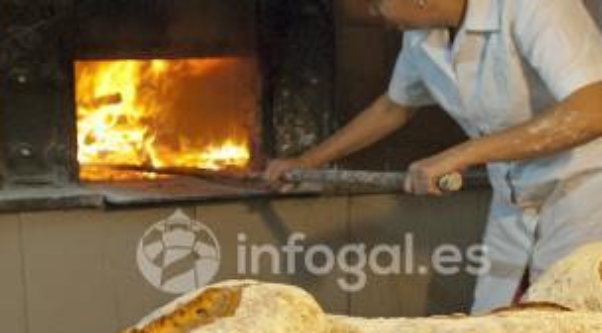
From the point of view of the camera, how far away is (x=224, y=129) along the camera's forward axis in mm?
4208

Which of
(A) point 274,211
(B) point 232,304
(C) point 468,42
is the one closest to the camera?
(B) point 232,304

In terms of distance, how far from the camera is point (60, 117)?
3823 millimetres

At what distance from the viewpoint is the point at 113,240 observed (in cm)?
339

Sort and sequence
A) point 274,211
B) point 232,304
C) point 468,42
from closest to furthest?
point 232,304 → point 468,42 → point 274,211

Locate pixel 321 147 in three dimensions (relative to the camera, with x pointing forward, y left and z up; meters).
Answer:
(3.58, -0.07, 0.06)

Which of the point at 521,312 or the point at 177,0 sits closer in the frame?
the point at 521,312

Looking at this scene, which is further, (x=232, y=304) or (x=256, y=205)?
(x=256, y=205)

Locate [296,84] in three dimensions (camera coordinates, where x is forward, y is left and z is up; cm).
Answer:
(413, 2, 30)

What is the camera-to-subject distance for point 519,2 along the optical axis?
114 inches

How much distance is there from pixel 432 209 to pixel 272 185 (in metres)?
0.74

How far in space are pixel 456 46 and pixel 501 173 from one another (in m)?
0.39

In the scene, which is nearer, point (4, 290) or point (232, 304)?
point (232, 304)

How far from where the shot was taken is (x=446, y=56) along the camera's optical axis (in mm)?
3087

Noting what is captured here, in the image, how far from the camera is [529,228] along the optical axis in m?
3.09

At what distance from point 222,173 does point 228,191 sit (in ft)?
1.07

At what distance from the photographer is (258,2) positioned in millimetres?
4094

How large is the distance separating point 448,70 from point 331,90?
3.60ft

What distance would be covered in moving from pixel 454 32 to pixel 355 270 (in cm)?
103

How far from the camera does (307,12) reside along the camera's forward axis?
4108mm

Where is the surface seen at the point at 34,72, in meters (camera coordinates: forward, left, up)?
(3.77, 0.91, 0.32)

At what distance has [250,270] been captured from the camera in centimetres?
357

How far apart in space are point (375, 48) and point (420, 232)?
805mm
